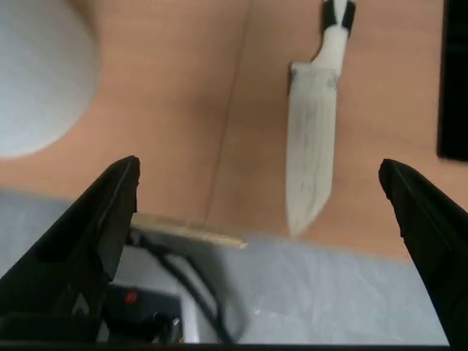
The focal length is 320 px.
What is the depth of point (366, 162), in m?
0.309
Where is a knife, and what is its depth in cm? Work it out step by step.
Pixel: (314, 77)
Edges: (289, 113), (334, 119)
Span in pixels = sqrt((334 - 289)^2 + (119 - 113)^2) = 45 px
Actual span: about 4.4 cm
Depth = focal length * actual span / span in pixels = 320 * 4.4 / 45 = 31.3 cm
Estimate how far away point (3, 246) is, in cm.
111.6
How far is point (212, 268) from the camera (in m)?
1.057
